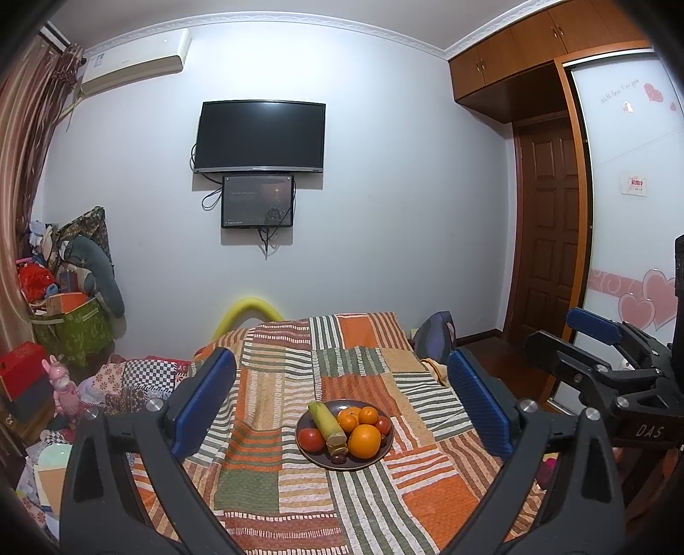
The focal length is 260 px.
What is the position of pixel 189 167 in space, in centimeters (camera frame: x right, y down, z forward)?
(-87.7, -61.7, 122.2)

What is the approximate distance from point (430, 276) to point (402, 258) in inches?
11.18

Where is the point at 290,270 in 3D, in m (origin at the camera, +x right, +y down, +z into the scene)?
(-0.309, -0.033, 1.519)

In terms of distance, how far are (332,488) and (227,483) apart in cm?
17.8

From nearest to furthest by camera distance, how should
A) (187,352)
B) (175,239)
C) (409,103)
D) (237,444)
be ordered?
1. (237,444)
2. (175,239)
3. (187,352)
4. (409,103)

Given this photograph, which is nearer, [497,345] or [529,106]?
[529,106]

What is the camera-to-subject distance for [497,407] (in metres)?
0.07

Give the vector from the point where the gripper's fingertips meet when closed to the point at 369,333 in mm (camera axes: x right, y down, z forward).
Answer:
(90, 162, 745)

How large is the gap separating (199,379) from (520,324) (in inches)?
97.89

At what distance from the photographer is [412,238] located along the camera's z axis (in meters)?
1.73

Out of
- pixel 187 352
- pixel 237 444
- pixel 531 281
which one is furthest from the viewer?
pixel 531 281

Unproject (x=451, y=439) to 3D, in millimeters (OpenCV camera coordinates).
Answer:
(222, 336, 428)

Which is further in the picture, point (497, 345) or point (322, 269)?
point (497, 345)

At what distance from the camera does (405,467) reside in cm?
36.5

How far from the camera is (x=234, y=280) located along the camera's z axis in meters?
1.43

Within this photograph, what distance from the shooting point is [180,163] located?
1.20 metres

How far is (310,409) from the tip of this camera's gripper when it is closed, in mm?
413

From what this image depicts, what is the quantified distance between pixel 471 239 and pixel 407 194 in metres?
0.69

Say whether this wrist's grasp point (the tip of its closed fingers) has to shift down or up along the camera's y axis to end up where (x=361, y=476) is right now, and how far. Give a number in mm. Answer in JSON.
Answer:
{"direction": "down", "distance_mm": 312}

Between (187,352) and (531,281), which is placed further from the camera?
(531,281)

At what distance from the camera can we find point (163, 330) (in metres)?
1.33

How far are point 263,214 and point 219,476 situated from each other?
4.067 feet

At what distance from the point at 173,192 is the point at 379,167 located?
1.27 metres

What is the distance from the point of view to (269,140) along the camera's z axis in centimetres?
126.7

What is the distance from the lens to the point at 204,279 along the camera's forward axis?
1370 millimetres

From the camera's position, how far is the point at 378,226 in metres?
1.64

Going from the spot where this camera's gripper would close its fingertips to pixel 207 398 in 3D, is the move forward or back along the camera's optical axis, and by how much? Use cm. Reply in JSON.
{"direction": "back", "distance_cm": 4.8}
